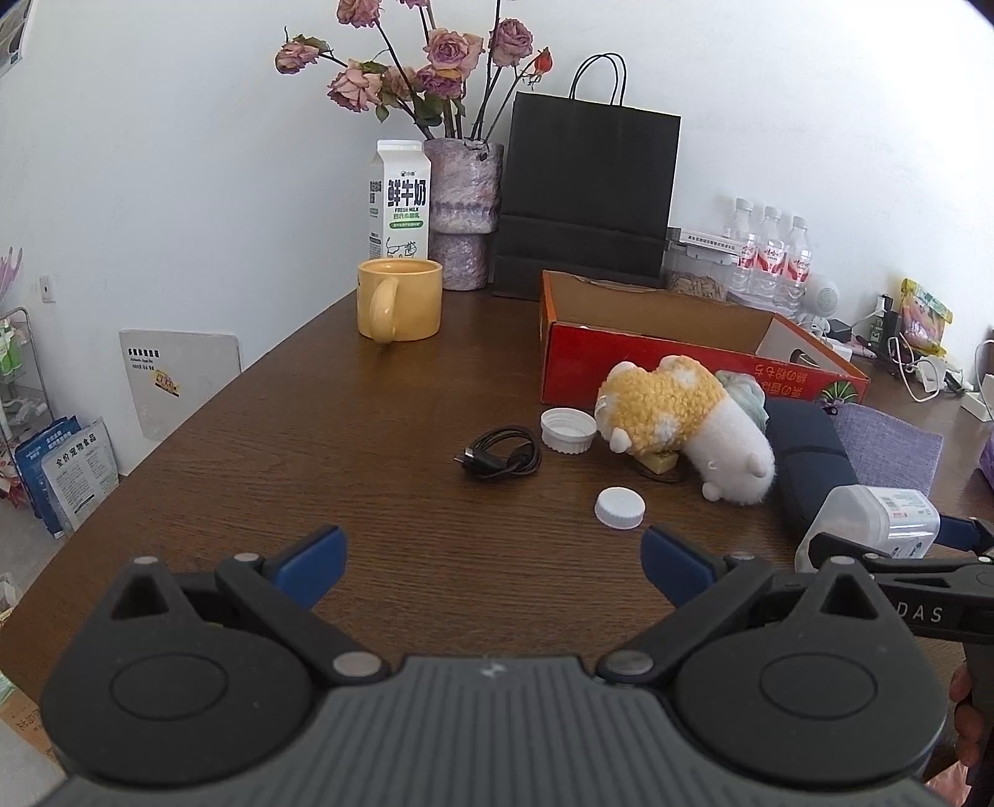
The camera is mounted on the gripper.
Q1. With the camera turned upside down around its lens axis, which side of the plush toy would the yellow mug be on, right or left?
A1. right

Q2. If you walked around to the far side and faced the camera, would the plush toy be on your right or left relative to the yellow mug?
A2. left

